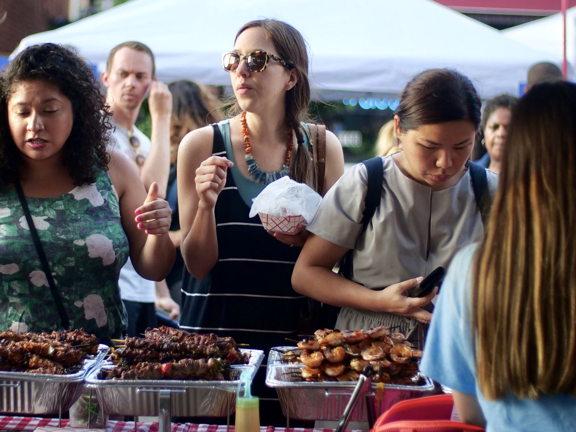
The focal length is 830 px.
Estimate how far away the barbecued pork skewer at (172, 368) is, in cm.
209.8
